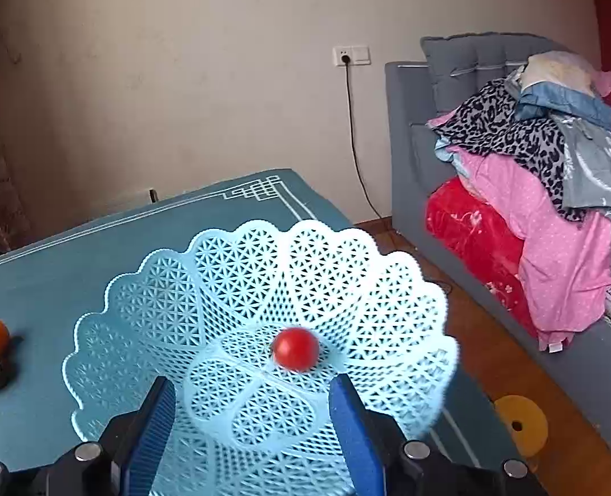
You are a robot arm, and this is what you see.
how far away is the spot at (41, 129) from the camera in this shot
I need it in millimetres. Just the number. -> 1069
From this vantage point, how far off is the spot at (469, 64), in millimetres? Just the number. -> 1340
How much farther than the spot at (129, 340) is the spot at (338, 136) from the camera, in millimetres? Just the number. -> 1361
